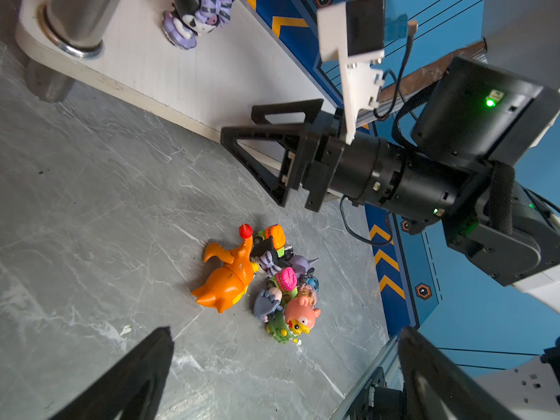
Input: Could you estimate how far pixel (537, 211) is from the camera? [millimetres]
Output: Around 189 millimetres
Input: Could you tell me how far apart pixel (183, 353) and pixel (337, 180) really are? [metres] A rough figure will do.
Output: Around 0.21 metres
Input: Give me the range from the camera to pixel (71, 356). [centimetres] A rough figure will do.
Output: Around 17 centimetres
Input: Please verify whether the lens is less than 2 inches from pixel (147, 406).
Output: No
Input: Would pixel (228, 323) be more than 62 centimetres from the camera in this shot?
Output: No
